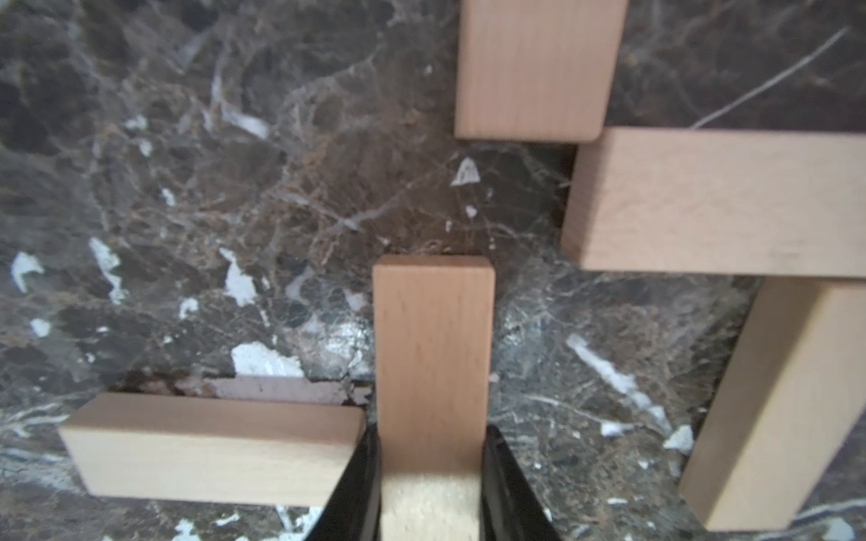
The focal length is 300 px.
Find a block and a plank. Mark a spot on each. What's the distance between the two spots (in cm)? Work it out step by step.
Block: at (536, 62), depth ≈ 5.8 cm
Plank: at (726, 201), depth ≈ 6.7 cm
Offset in the image plane ≈ 5.1 cm
Depth offset = 6.7 − 5.8 = 0.9 cm
Straight-line distance = √(offset in the image plane² + depth offset²) = √(5.1² + 0.9²) = 5.2 cm
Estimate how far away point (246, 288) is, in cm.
8.9
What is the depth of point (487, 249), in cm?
8.5
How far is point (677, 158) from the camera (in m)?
0.064
